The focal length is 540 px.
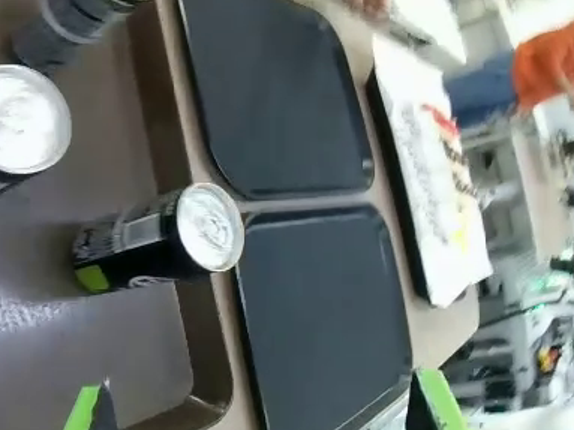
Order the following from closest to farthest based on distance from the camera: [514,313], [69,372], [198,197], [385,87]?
[198,197] < [69,372] < [385,87] < [514,313]

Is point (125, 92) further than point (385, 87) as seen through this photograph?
No

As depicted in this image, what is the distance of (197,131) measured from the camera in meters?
0.495

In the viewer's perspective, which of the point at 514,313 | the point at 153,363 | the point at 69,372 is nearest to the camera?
the point at 69,372

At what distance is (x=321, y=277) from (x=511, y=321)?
2267 mm

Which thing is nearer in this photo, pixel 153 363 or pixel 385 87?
pixel 153 363

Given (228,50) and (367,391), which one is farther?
(367,391)

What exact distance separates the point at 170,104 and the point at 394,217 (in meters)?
0.462

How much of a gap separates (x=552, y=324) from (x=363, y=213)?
7.821 ft

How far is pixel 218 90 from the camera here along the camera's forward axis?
53.0 cm

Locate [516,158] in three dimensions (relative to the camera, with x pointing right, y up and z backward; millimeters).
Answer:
(1148, 281, -2546)

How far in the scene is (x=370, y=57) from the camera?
889 mm

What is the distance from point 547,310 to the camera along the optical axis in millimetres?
2581

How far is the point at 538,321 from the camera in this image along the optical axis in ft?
8.301

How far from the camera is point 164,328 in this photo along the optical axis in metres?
0.407

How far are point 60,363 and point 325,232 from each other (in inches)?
14.63

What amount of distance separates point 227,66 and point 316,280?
0.251 m

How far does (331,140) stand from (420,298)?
30.2 cm

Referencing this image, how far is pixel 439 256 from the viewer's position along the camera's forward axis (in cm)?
83.2

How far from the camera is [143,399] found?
375mm

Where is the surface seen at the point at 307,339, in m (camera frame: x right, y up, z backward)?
(0.024, -0.131, -0.564)

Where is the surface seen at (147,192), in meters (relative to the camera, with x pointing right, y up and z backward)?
(-0.111, 0.018, -0.423)

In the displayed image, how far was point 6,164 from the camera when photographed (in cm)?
20.8
